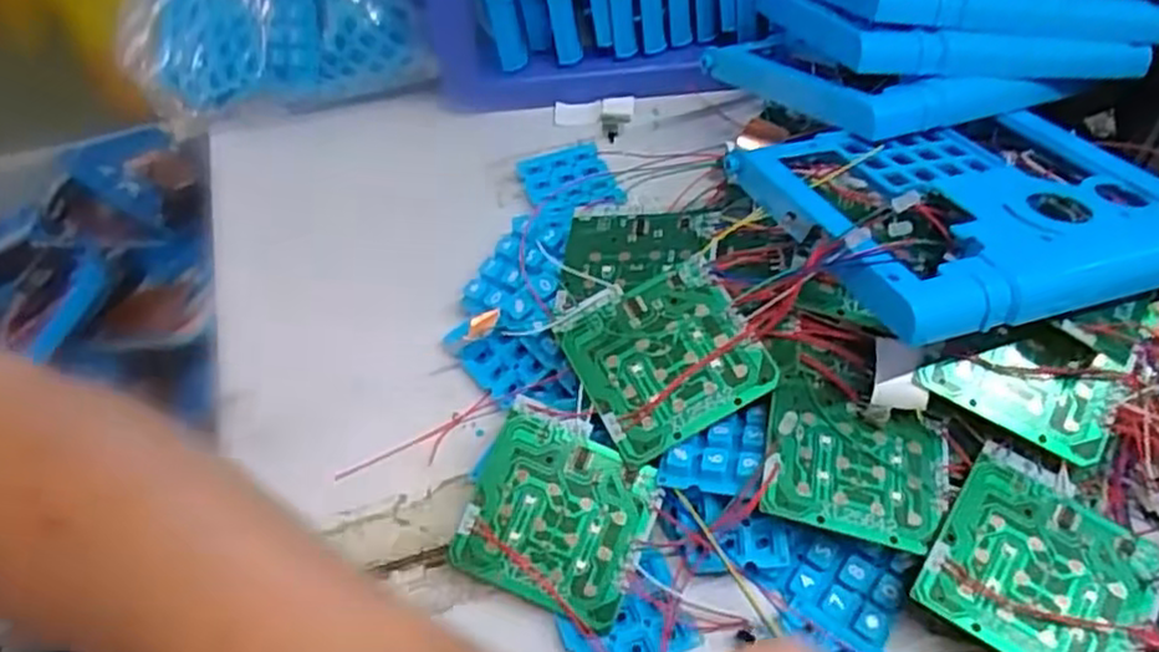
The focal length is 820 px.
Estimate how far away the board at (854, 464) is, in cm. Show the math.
Edge pixels: (767, 430), (949, 485)
True size ≈ 7.4 cm
Size in pixels = √((949 − 767)² + (485 − 430)²) = 190 px
Distance = focal length × true size / size in pixels = 820 × 7.4 / 190 = 31.9 cm
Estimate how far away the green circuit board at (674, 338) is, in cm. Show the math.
Edge pixels: (591, 402), (741, 315)
True size ≈ 7.3 cm
Size in pixels = √((741 − 591)² + (402 − 315)²) = 173 px
Distance = focal length × true size / size in pixels = 820 × 7.3 / 173 = 34.6 cm
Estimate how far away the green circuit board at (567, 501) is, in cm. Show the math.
Edge pixels: (479, 465), (646, 541)
True size ≈ 7.5 cm
Size in pixels = √((646 − 479)² + (541 − 465)²) = 183 px
Distance = focal length × true size / size in pixels = 820 × 7.5 / 183 = 33.6 cm
